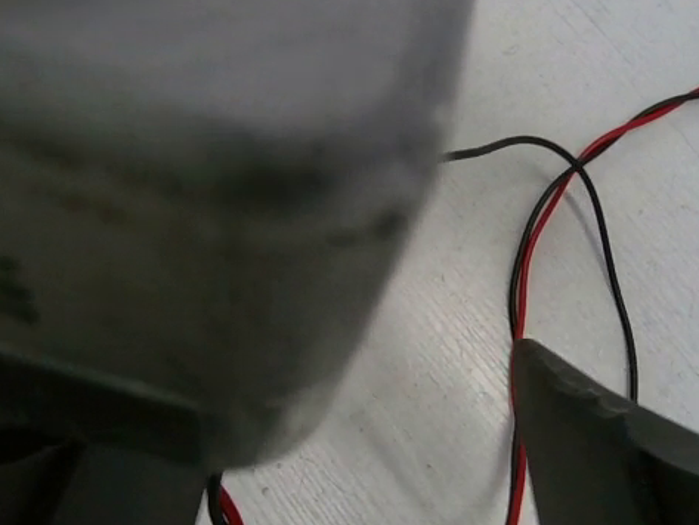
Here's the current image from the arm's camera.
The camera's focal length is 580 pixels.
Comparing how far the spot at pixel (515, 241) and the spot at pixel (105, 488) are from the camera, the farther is the spot at pixel (515, 241).
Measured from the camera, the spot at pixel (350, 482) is 25 cm away.
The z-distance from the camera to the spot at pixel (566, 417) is 10 cm.
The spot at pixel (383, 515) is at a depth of 24 cm.
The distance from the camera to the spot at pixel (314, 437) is 25 cm.
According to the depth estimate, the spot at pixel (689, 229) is 25 cm from the camera.
